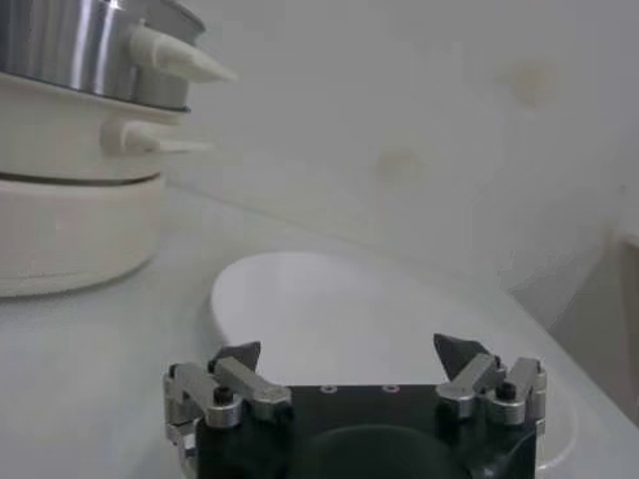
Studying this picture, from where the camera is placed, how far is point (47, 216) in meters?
0.286

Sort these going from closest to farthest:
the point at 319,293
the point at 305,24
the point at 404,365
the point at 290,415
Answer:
1. the point at 290,415
2. the point at 404,365
3. the point at 319,293
4. the point at 305,24

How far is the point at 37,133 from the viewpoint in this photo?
0.264 metres

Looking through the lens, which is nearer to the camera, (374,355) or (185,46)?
(185,46)

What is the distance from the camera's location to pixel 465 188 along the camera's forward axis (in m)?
0.686

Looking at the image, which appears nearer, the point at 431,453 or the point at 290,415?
the point at 431,453

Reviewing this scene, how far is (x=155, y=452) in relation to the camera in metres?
0.218

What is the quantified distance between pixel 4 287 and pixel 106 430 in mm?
134

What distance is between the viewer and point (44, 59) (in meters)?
0.253

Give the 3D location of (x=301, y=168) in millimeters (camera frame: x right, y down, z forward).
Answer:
(-28, -113, 690)

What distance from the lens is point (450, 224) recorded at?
2.301ft

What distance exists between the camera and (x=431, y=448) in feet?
0.417

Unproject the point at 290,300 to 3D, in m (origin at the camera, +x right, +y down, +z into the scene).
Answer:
(-0.028, 0.059, 0.421)

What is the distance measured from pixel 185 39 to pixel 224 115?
342 millimetres

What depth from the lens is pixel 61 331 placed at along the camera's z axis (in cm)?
28.8

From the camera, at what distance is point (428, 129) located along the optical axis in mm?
667

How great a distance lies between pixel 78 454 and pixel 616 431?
1.379 feet

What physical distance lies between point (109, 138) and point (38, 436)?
7.26 inches

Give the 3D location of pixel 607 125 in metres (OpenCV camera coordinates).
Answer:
(0.449, -0.177, 0.654)

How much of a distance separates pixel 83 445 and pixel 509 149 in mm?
665

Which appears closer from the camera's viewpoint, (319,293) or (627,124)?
(319,293)

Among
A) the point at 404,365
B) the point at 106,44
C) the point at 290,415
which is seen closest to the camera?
the point at 290,415

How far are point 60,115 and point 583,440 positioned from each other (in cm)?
45.2
